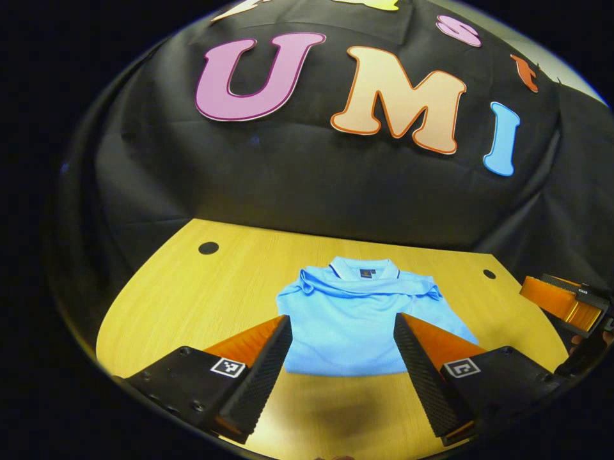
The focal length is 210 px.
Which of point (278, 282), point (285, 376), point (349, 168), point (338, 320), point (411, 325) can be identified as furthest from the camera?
point (349, 168)

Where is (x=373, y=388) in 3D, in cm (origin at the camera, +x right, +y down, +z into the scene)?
(7.8, 25.2, 19.2)

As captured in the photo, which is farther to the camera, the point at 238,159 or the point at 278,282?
the point at 238,159

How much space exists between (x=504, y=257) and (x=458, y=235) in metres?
0.34

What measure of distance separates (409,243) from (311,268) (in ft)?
1.07

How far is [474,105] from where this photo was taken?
29.8 centimetres

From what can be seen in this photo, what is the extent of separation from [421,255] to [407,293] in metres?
0.21

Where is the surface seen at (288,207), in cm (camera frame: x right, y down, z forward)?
(-4.8, -6.6, 52.3)

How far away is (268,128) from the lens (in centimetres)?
41.2

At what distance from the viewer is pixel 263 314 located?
31.3cm

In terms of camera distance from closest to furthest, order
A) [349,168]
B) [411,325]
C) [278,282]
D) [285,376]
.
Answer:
[411,325]
[285,376]
[278,282]
[349,168]

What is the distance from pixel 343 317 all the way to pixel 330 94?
1.665 ft

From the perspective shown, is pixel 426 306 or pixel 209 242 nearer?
pixel 426 306

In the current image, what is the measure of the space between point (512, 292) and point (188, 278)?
84.5cm

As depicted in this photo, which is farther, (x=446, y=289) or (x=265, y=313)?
(x=446, y=289)

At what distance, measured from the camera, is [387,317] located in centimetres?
31.1

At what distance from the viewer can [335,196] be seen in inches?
19.46

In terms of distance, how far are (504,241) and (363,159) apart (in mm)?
658

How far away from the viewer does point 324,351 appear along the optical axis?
0.826 feet

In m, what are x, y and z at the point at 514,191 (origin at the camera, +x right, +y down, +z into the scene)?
(0.662, -0.155, 0.396)

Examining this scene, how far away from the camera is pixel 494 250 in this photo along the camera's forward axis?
0.53m

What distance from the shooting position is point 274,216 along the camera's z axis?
544 mm

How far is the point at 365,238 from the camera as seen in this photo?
0.56m
